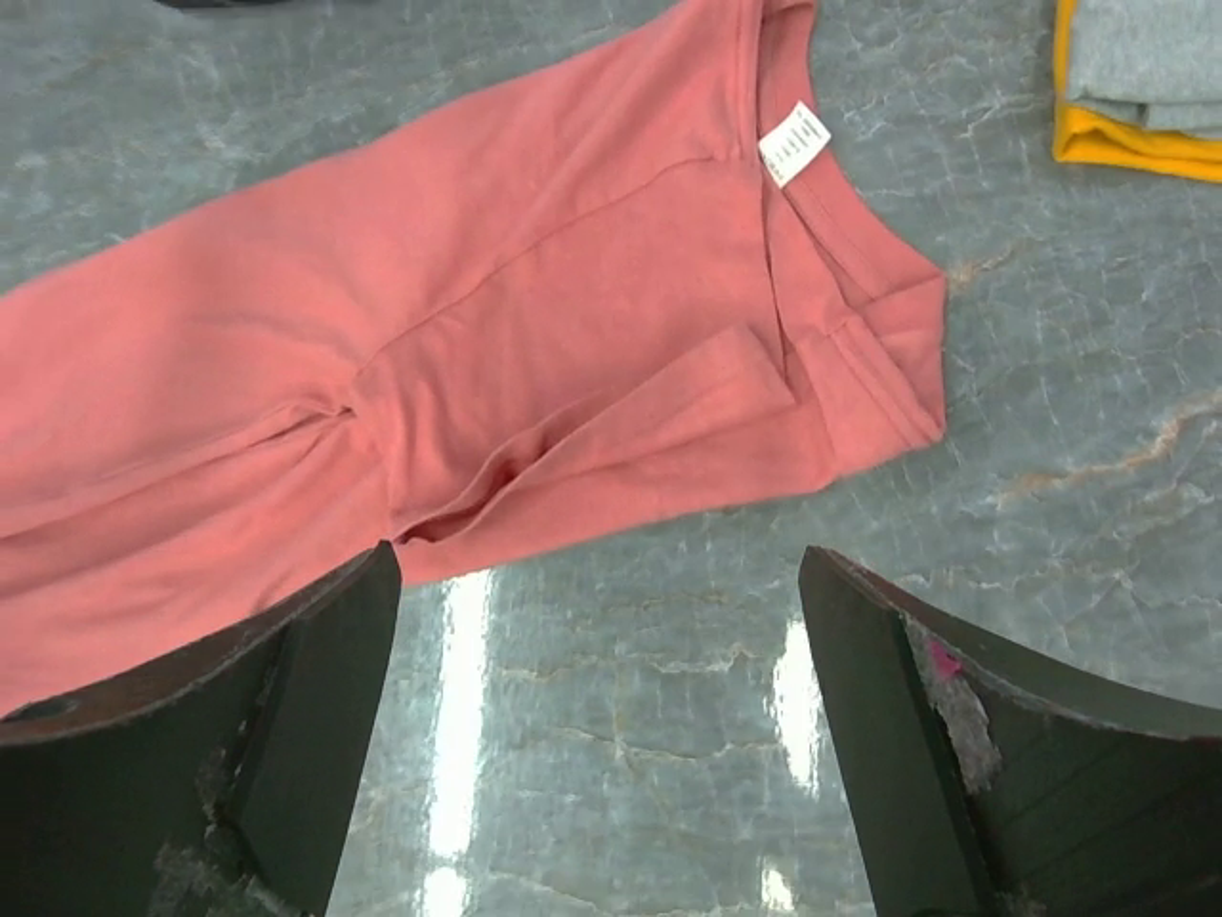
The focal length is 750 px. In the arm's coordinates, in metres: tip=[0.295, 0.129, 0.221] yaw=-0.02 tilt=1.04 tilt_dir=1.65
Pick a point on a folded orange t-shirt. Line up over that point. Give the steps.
Folded orange t-shirt: at (1137, 149)
Spot straight below the gripper: (676, 577)
Gap right in the picture ≈ 0.212 m
Gap up in the picture ≈ 0.187 m
Picture right, in the arm's axes = (cos(yaw), sin(yaw)) = (cos(-0.02), sin(-0.02)) = (1.000, -0.020)
Picture up, in the arm's axes = (-sin(yaw), cos(yaw)) = (0.020, 1.000)
Move = gap right × picture right + gap up × picture up = 0.212 × (1.000, -0.020) + 0.187 × (0.020, 1.000) = (0.216, 0.183) m
Target = tip + move = (0.295, 0.129) + (0.216, 0.183) = (0.511, 0.312) m
Distance to move = √(0.216² + 0.183²) = 0.283 m
Lined up before the move (within 0.02 m)? 0.283 ≥ 0.02, so no
